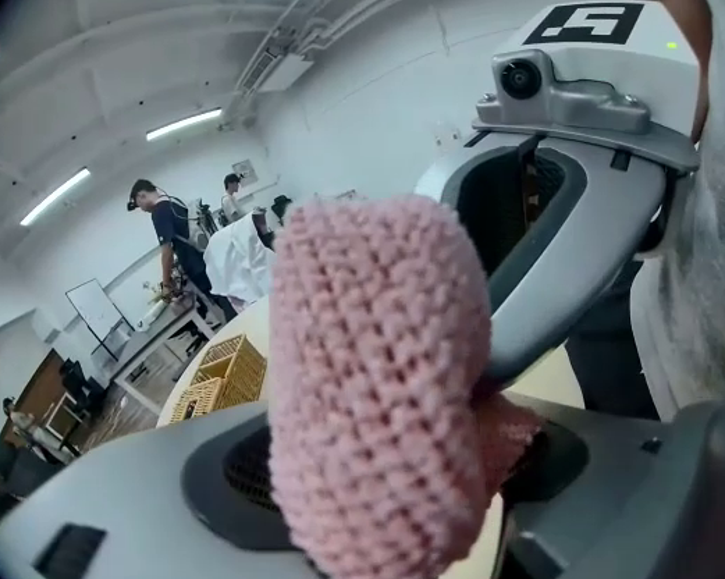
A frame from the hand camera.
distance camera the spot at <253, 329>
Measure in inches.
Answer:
About 25.6 in.
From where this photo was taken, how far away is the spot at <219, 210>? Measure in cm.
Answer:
About 381.3 cm.
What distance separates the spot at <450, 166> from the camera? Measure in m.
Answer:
About 0.096 m.
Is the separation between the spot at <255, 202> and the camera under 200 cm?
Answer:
Nope.
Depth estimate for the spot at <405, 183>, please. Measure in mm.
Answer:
About 2750 mm.
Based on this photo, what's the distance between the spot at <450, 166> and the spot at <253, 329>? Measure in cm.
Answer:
About 70.9 cm.
